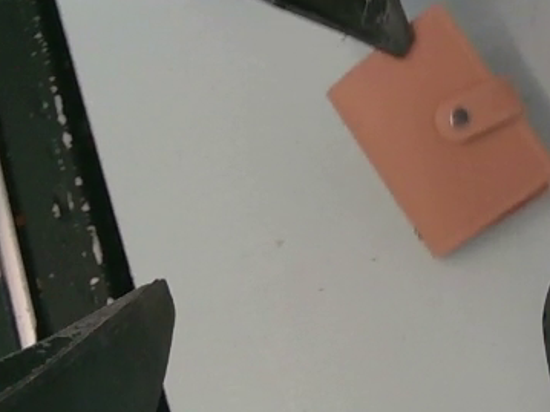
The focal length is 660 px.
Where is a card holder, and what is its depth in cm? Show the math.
Position in the image: (431, 111)
Edges: (397, 58), (503, 217)
Size in the image = sqrt((503 - 397)^2 + (217 - 58)^2) = 191 px
Actual size: about 9.4 cm
Distance = focal length * actual size / size in the image = 660 * 9.4 / 191 = 32.5 cm
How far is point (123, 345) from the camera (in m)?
0.118
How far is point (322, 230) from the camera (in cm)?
37.3
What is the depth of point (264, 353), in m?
0.359
